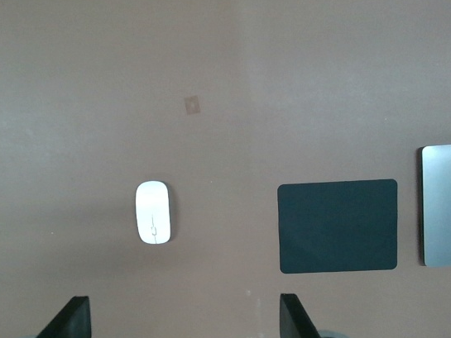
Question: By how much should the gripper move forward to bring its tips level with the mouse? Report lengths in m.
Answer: 0.399

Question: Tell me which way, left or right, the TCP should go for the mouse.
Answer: left

